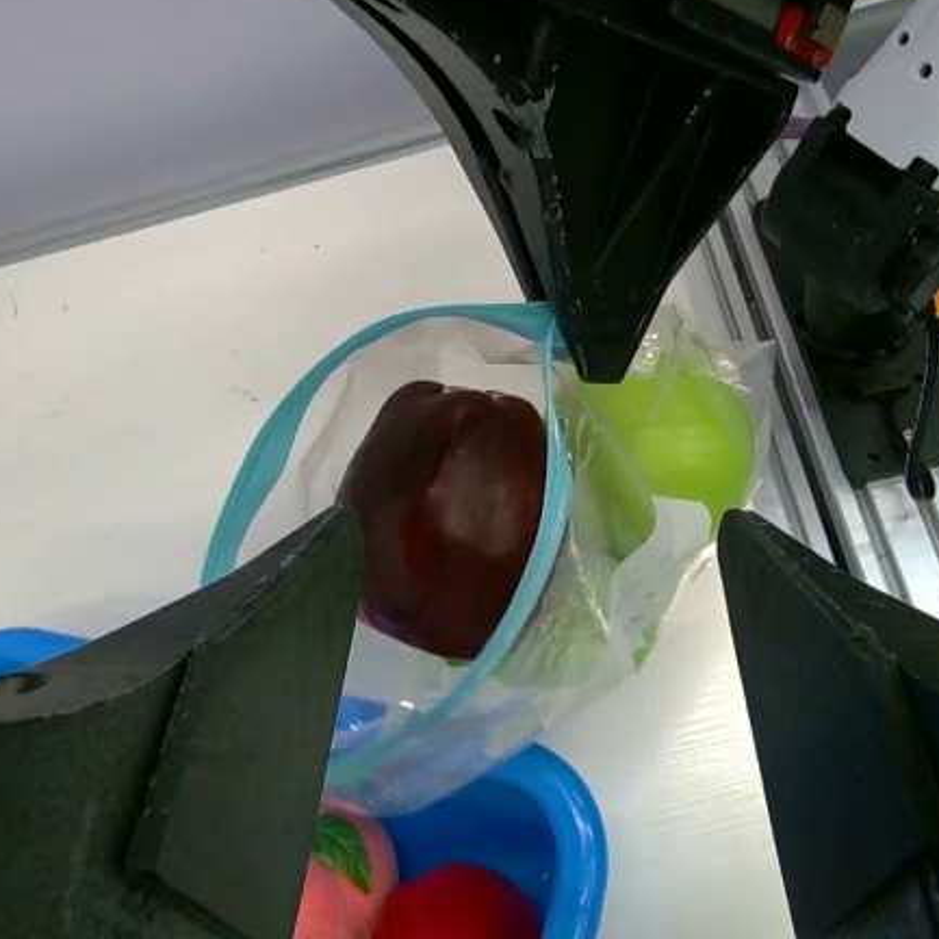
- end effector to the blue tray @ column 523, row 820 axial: 1.3 centimeters
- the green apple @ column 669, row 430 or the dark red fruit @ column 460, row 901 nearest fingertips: The green apple
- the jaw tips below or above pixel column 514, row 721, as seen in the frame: Above
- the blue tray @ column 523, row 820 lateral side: Left
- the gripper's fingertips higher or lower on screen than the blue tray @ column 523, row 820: Higher
